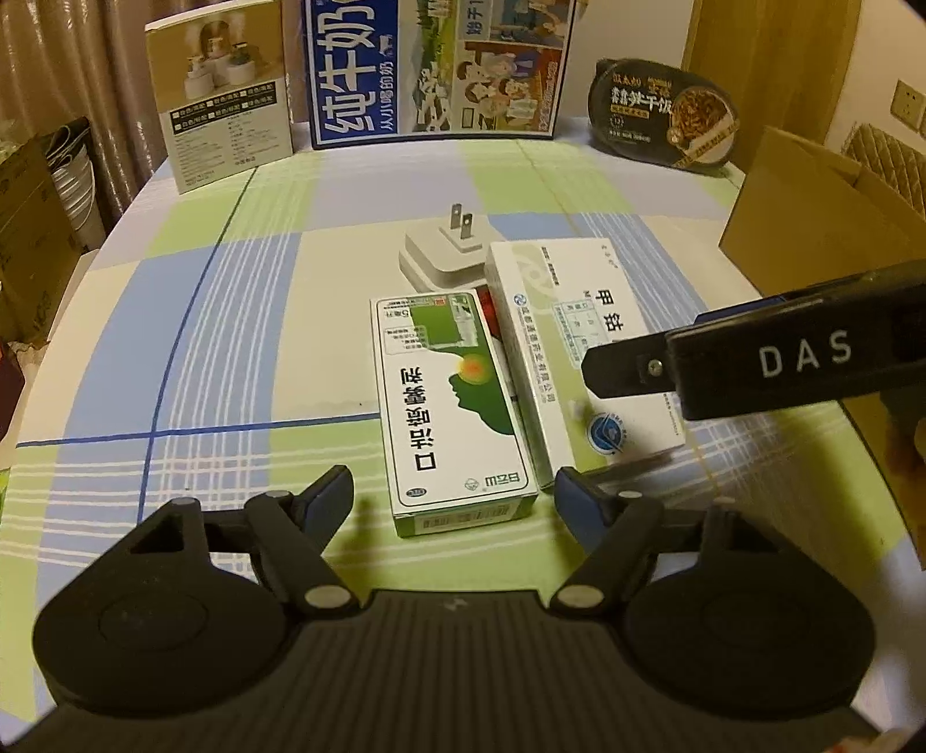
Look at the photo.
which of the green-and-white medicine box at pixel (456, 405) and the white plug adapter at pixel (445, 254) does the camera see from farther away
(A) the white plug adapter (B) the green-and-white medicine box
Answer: (A) the white plug adapter
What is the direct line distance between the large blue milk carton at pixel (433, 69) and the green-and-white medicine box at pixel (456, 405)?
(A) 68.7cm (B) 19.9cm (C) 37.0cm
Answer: (C) 37.0cm
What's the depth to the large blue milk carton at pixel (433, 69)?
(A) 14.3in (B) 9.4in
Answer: (A) 14.3in
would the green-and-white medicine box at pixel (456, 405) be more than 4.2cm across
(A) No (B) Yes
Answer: (B) Yes
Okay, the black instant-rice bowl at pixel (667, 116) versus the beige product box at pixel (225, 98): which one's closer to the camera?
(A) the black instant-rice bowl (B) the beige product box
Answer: (B) the beige product box
